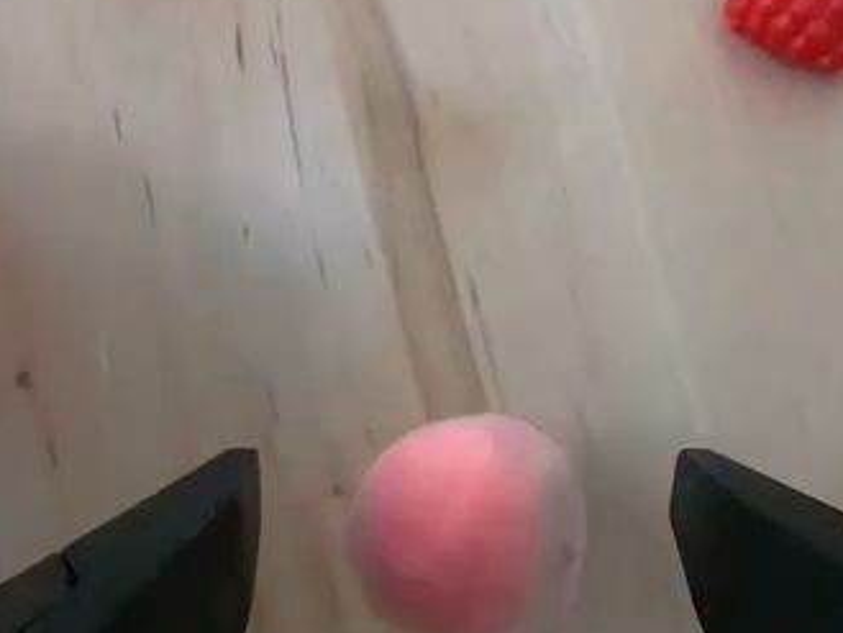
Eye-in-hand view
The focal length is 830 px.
How far left/right, up/down and in/out from the fingertips is the small pink ball @ [467, 529]? I need it in cm. Answer in JSON. Count right and up and forward as positive.
Answer: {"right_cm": -0.3, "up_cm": -0.2, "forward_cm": -0.5}
